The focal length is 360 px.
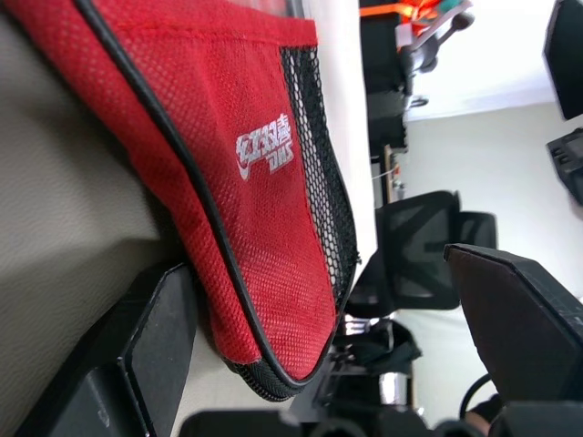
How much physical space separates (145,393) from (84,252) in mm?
32

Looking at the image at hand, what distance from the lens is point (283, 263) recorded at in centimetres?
12.6

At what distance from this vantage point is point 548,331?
0.06 meters

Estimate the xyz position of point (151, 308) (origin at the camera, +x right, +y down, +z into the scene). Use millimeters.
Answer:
(-26, 17, 67)

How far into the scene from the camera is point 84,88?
6.6 centimetres

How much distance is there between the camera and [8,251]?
0.06 m

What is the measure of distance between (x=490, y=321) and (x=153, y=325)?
0.07 metres

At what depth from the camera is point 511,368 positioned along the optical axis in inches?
2.99

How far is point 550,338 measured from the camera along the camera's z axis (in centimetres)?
6.3

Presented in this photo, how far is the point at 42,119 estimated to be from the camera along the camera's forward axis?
0.07 m

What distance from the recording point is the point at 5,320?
6.3cm

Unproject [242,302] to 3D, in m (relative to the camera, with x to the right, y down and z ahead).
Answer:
(-0.013, 0.021, 0.093)

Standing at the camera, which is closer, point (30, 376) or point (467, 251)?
point (30, 376)

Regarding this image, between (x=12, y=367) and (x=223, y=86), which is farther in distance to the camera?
(x=223, y=86)

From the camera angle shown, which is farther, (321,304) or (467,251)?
(321,304)

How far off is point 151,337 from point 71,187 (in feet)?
0.11

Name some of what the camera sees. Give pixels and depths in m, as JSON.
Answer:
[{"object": "case", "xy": [264, 208], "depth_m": 0.116}]
